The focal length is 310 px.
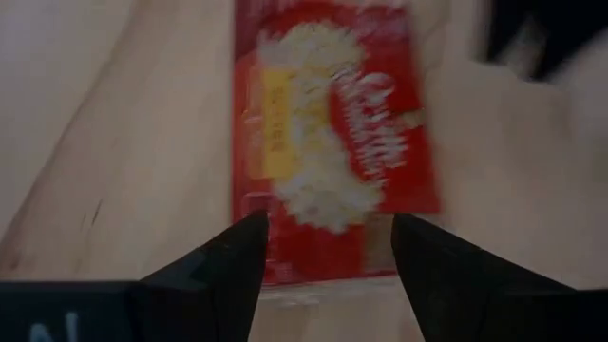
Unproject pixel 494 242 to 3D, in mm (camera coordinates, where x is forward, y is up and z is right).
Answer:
(174, -39, 107)

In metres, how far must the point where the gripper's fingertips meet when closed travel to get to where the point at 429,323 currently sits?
0.042

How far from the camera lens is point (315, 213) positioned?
0.141m

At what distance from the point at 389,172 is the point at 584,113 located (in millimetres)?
168

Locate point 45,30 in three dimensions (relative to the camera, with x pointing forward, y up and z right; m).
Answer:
(0.164, 0.077, -0.141)

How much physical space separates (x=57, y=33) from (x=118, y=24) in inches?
1.21

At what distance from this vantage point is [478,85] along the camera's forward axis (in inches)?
7.83

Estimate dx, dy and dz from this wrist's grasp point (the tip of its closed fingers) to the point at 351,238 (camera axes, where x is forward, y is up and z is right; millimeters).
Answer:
(33, -11, 11)

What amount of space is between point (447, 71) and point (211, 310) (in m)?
0.199

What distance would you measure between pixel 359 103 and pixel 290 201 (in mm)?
62

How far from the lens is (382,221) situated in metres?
0.147

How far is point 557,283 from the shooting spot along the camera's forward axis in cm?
6.1

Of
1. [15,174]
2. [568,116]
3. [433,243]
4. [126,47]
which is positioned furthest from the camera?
[568,116]

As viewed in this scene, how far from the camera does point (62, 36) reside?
165mm

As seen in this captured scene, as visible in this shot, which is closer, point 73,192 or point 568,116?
point 73,192

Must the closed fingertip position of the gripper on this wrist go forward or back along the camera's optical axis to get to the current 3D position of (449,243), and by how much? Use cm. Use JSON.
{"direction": "back", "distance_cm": 3.1}

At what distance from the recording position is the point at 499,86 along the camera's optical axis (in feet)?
0.663

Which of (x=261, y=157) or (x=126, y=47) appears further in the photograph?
(x=126, y=47)

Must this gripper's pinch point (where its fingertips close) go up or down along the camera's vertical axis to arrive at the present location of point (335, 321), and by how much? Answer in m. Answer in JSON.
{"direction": "down", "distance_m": 0.053}

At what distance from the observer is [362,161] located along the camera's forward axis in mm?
150

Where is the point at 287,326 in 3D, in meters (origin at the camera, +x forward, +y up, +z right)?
(0.145, -0.072, -0.009)

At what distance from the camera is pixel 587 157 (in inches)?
7.92

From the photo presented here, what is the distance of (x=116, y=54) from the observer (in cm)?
16.7

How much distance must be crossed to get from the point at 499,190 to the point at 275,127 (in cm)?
13.9

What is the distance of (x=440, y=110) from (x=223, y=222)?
0.143m

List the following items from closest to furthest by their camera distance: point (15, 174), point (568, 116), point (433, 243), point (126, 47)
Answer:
1. point (433, 243)
2. point (15, 174)
3. point (126, 47)
4. point (568, 116)
